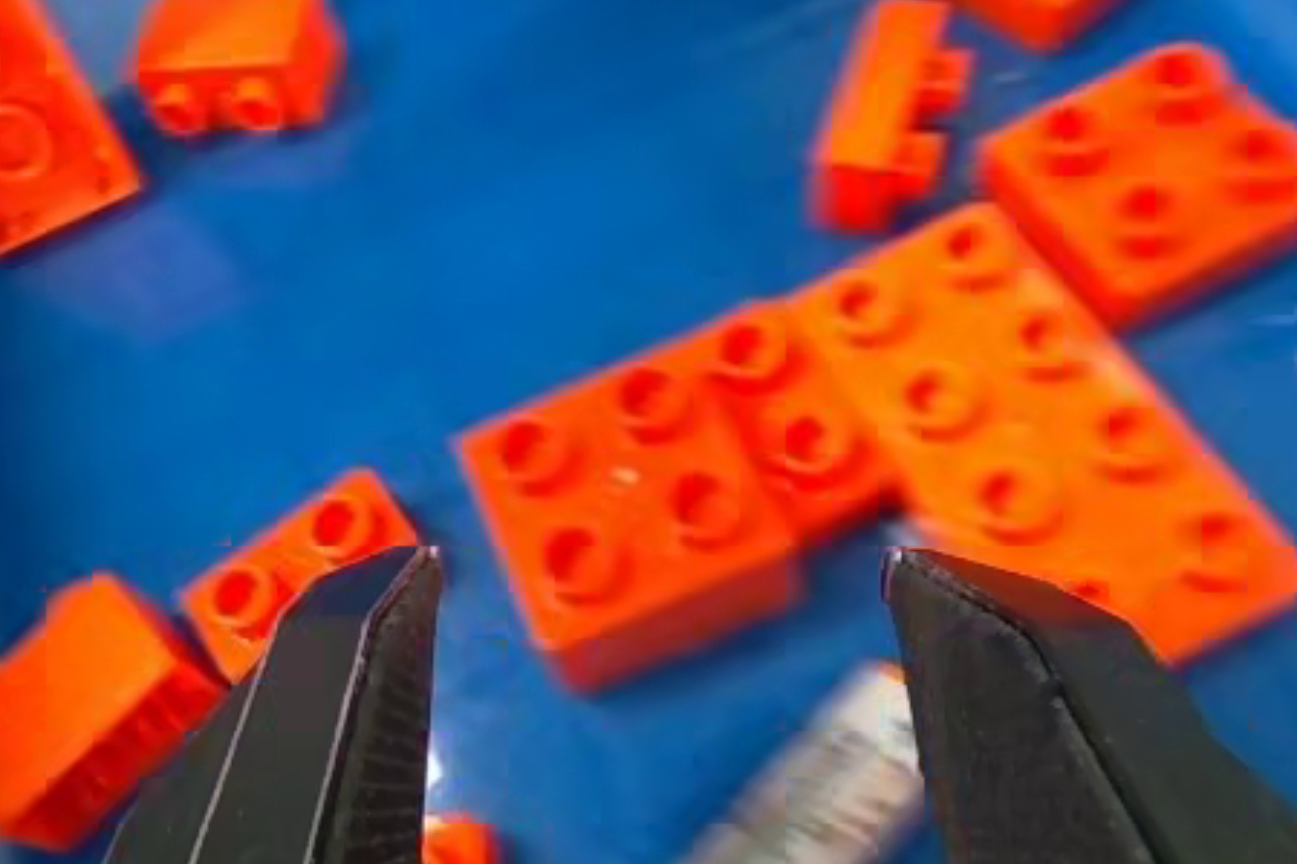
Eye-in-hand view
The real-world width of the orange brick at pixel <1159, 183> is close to 3.5 cm.
